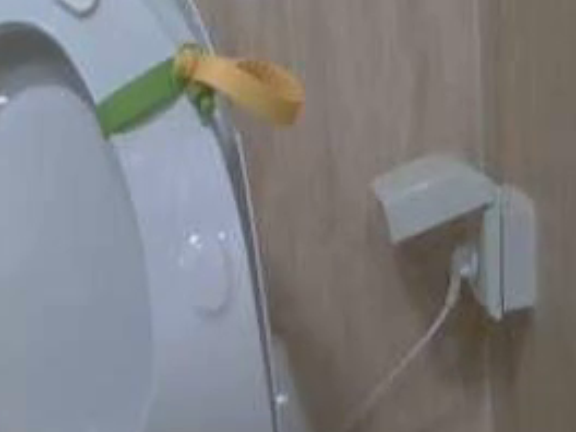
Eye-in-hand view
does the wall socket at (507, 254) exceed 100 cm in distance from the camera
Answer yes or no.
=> no
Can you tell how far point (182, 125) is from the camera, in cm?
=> about 55.7 cm
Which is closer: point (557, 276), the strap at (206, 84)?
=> the strap at (206, 84)
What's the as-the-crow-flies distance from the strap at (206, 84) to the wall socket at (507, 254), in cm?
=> about 40.3 cm
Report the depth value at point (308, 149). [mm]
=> about 904 mm
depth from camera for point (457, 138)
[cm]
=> about 91.6 cm
